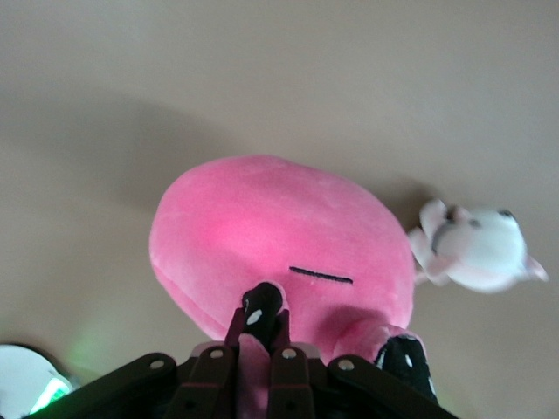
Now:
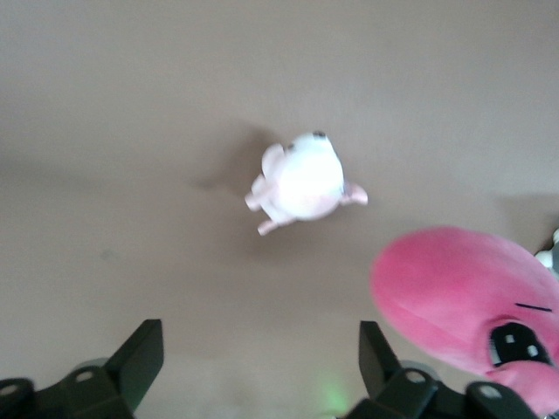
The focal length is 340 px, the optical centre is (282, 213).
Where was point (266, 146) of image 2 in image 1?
[425, 200]
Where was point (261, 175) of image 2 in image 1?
[419, 229]
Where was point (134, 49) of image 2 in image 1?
[321, 115]
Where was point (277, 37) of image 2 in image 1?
[454, 99]
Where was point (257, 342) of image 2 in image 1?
hidden
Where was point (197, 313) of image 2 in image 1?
hidden
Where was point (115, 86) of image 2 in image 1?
[299, 148]
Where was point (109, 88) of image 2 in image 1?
[294, 150]
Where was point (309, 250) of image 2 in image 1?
[449, 295]
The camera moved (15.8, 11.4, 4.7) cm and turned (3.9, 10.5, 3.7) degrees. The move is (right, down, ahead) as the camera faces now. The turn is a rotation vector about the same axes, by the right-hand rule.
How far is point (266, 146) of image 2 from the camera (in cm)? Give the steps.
Match in image 1: (425, 200)
Lens distortion: small
With the camera's turn undone = (425, 200) rotated by (-3.9, -10.5, -3.7) degrees = (356, 217)
Parallax in x = 356 − 266 = 90 px
Pixels from centre = 356 − 282 = 74 px
Depth = (focal length × move right − pixels from centre × move ahead) ÷ parallax = (340 × 15.8 − 74 × 4.7) ÷ 90 = (5372 − 347.8) ÷ 90 = 5024.2 ÷ 90 = 55.8 cm
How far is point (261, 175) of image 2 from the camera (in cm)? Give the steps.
Match in image 1: (419, 229)
Lens distortion: small
With the camera's turn undone = (419, 229) rotated by (-3.9, -10.5, -3.7) degrees = (353, 244)
Parallax in x = 353 − 261 = 92 px
Pixels from centre = 353 − 282 = 71 px
Depth = (focal length × move right − pixels from centre × move ahead) ÷ parallax = (340 × 15.8 − 71 × 4.7) ÷ 92 = (5372 − 333.7) ÷ 92 = 5038.3 ÷ 92 = 54.8 cm
